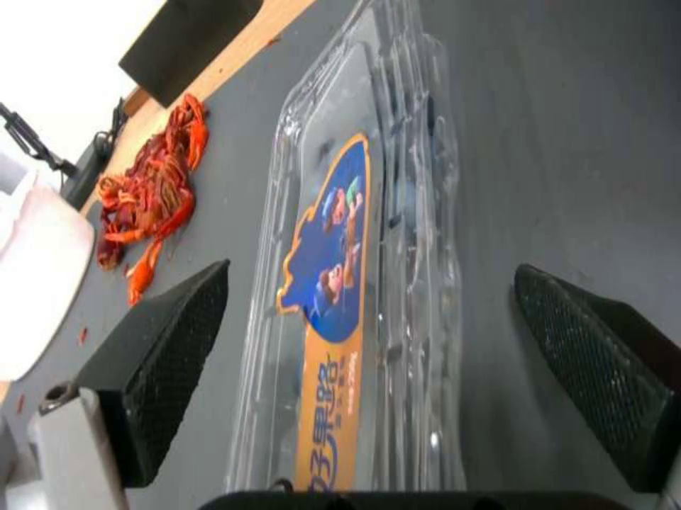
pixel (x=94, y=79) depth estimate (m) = 0.731
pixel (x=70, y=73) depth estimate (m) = 0.727
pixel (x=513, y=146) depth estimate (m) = 0.155
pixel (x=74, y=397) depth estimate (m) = 0.064
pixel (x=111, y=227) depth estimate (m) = 0.398
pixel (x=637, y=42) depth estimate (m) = 0.139
